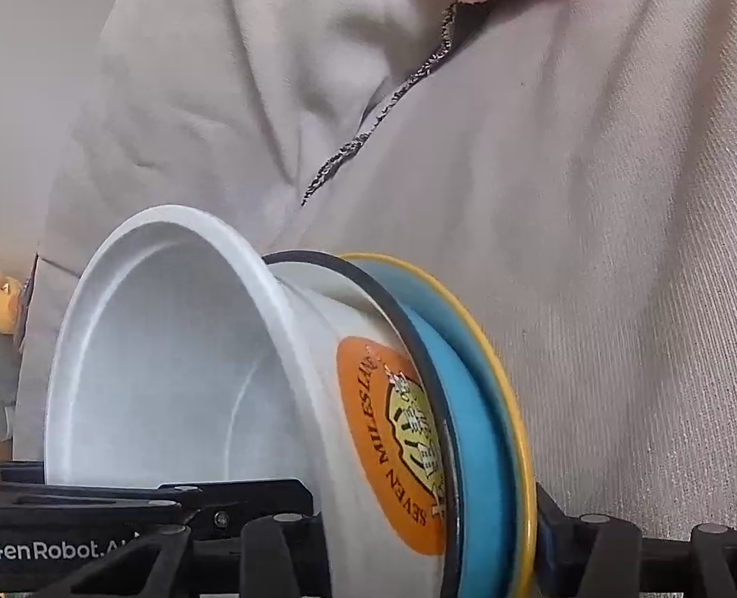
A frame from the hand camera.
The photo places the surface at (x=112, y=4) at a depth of 60.3 cm.
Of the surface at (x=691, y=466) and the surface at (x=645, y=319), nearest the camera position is the surface at (x=691, y=466).
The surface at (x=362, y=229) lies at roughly 35.0 cm from the camera.
